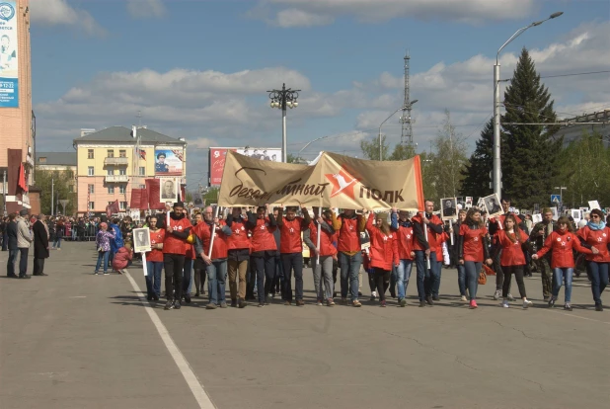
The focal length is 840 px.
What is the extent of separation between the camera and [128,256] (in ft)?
84.6

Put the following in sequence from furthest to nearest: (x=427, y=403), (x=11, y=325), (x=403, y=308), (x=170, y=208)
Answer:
(x=170, y=208), (x=403, y=308), (x=11, y=325), (x=427, y=403)

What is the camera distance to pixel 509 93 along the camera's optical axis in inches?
2719

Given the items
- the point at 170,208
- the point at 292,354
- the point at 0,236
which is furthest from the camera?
the point at 0,236

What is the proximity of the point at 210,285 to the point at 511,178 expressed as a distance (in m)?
56.1

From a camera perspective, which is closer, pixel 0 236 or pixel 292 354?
pixel 292 354

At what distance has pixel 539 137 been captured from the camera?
224 ft

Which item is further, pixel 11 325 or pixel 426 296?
pixel 426 296

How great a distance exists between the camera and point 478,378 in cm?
877

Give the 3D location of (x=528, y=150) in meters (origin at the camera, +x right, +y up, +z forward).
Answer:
(18.01, 4.33, 67.88)

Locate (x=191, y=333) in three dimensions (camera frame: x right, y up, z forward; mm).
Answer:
(-1615, -1840, 12039)

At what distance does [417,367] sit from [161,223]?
717 centimetres

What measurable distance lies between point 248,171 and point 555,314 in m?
6.08

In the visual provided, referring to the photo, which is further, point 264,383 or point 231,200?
point 231,200

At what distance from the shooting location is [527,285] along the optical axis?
68.6 ft

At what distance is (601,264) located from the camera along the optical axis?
1550 centimetres

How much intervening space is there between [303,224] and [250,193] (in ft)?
3.82

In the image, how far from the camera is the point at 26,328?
1266cm

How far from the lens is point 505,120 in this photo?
66.9 m

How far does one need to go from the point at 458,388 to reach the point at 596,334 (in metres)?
4.72

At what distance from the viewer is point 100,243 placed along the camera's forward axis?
26.5 metres

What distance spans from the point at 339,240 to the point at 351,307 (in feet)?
4.22

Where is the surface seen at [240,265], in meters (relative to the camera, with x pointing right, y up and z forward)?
(-1.19, -1.12, 15.51)
